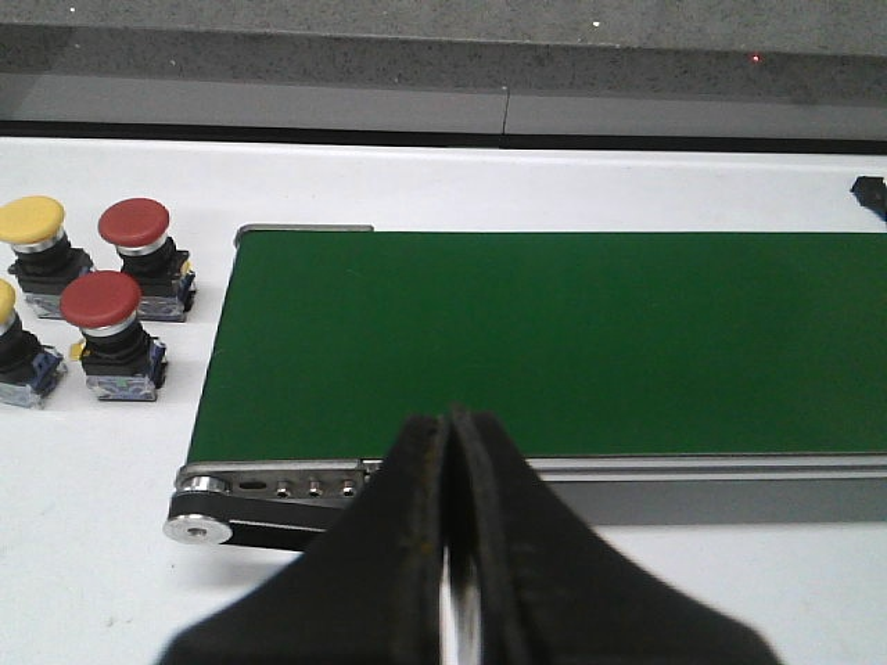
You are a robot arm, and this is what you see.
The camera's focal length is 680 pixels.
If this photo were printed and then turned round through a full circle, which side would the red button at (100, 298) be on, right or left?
Left
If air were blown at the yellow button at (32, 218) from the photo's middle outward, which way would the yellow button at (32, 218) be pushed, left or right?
Left
